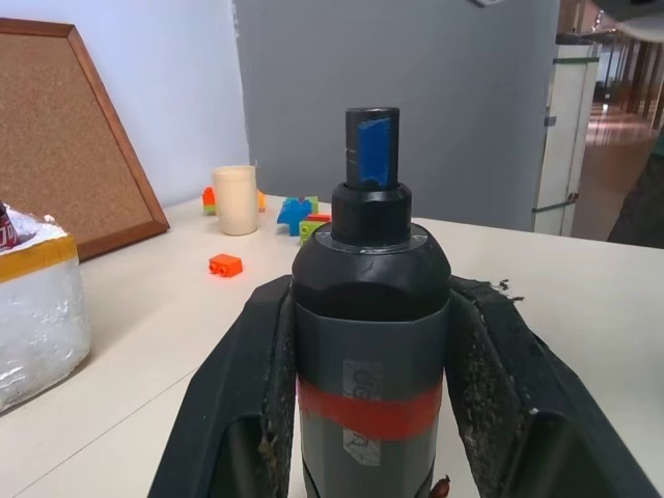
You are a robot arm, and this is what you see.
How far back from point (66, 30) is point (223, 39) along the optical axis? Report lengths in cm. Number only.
23.3
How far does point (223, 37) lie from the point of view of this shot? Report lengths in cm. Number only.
78.0
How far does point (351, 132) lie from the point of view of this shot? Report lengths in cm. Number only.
7.8
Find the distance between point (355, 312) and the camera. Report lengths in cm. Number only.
7.7
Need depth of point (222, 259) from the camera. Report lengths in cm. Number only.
45.4
